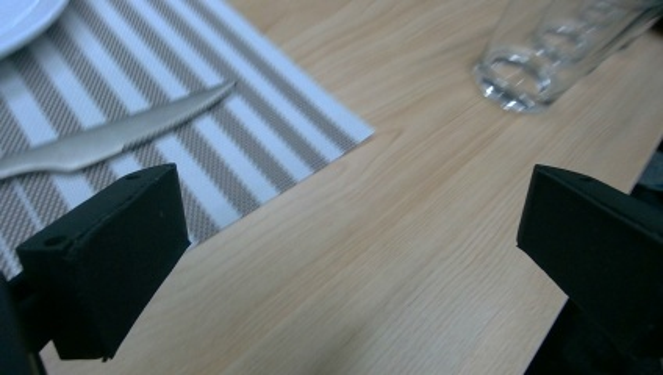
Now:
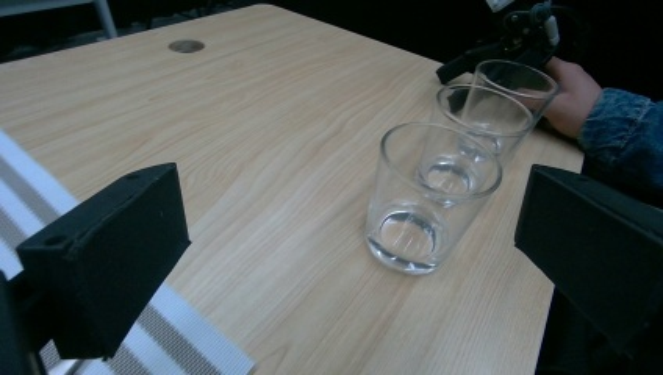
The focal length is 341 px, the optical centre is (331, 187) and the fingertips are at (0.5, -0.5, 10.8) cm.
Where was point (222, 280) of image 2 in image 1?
[341, 72]
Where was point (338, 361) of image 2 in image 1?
[446, 151]
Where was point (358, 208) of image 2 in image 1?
[468, 50]
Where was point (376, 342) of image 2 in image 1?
[480, 148]
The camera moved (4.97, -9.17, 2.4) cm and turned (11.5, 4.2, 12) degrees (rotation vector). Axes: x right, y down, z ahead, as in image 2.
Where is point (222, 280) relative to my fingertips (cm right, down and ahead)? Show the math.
Match in image 1: (341, 72)
Lens distortion: small
Without the rotation = (341, 72) rotated by (-11.5, -4.2, -12) degrees = (300, 147)
Disparity in y = 147 - 280 = -133 px
Pixels from centre = 147 - 187 = -40 px
Depth = (focal length · move down - pixels from centre · move ahead) / disparity = (341 · (-9.17) - (-40) · 2.4) / (-133) = (-3126.97 - (-96)) / (-133) = -3030.97 / (-133) = 22.8 cm
Right of the camera = (x - centre x) · depth / focal length = (222 - 331) · 22.8 / 341 = -7.3 cm
Down from the camera = (y - centre y) · depth / focal length = (280 - 187) · 22.8 / 341 = 6.2 cm
From the fingertips = (right, down, depth) - fingertips = (-7.3, 6.2, 22.8) - (0.5, -0.5, 10.8) = (-7.8, 6.7, 12.0) cm
Is that point where the fingertips would close? no
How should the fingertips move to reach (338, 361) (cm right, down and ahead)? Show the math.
Match in image 1: (446, 151)
Lens distortion: small
Without the rotation = (446, 151) rotated by (-11.5, -4.2, -12) degrees = (416, 199)
Disparity in y = 199 - 361 = -162 px
Pixels from centre = 199 - 187 = 12 px
Depth = (focal length · move down - pixels from centre · move ahead) / disparity = (341 · (-9.17) - 12 · 2.4) / (-162) = (-3126.97 - 28.8) / (-162) = -3155.77 / (-162) = 19.5 cm
Right of the camera = (x - centre x) · depth / focal length = (338 - 331) · 19.5 / 341 = 0.4 cm
Down from the camera = (y - centre y) · depth / focal length = (361 - 187) · 19.5 / 341 = 10.0 cm
From the fingertips = (right, down, depth) - fingertips = (0.4, 10.0, 19.5) - (0.5, -0.5, 10.8) = (-0.1, 10.5, 8.7) cm
Is that point where the fingertips would close? no
